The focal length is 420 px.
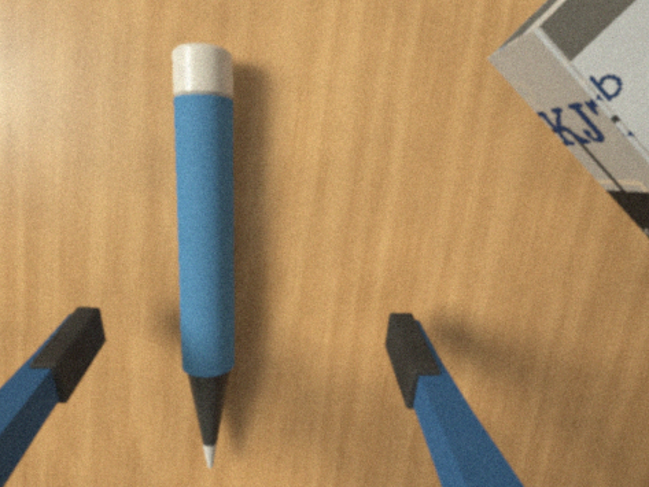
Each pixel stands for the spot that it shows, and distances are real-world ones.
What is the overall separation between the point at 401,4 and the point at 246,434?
0.14 metres

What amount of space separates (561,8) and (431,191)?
0.05 metres

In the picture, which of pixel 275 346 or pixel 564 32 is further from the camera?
pixel 275 346

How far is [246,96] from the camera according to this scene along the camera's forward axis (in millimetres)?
119

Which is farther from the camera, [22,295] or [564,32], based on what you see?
[22,295]

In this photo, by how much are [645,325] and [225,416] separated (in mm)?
135

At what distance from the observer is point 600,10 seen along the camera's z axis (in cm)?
9.8

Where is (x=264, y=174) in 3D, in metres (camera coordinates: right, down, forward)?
(-0.019, -0.021, 0.124)

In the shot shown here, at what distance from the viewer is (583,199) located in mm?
130

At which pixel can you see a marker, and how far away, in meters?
(205,227), 0.109 meters

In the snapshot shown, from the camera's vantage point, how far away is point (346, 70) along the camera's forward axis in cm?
12.0

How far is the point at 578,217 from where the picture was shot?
0.13 meters

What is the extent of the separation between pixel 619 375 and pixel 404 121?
105 mm

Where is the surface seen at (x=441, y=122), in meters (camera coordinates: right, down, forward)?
(0.033, -0.035, 0.124)

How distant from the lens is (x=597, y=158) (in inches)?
4.73

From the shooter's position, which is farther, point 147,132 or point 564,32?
point 147,132

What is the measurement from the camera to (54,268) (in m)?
0.12

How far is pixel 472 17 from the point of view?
120 mm
